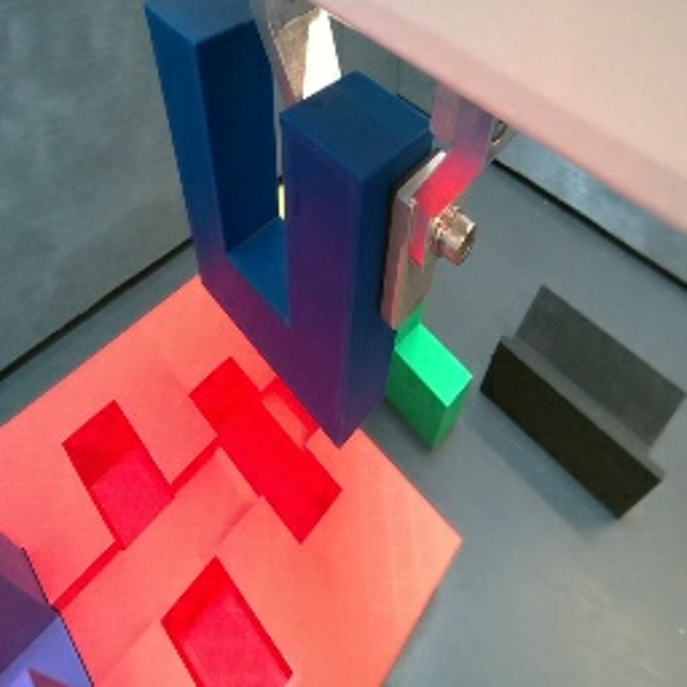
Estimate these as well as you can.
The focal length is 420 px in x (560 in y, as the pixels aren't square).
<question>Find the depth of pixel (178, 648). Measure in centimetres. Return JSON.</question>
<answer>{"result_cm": 23.5}</answer>
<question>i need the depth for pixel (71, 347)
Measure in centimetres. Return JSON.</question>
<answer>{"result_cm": 34.7}</answer>
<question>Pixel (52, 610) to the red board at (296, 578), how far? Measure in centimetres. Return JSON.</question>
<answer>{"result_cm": 12.1}</answer>
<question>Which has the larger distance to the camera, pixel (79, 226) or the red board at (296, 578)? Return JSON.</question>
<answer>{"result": "pixel (79, 226)"}</answer>
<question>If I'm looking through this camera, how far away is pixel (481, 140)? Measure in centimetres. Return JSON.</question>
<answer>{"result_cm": 9.8}</answer>
